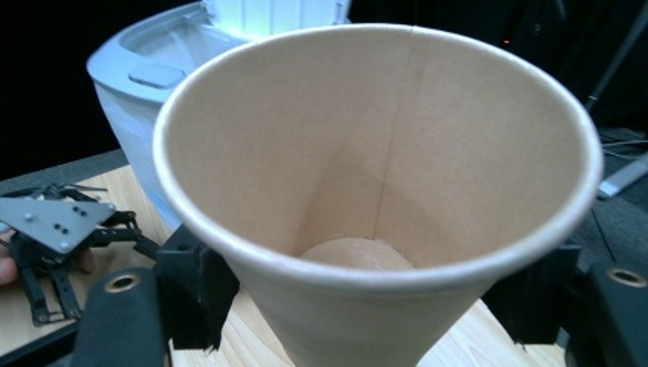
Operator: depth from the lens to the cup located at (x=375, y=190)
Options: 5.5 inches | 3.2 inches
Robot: 5.5 inches
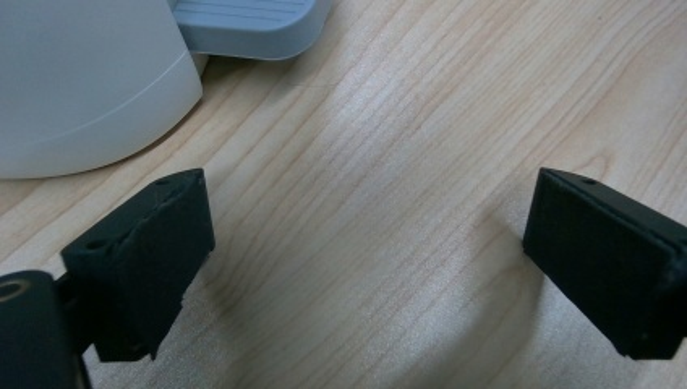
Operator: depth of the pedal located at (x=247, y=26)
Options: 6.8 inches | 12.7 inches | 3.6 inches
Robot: 3.6 inches
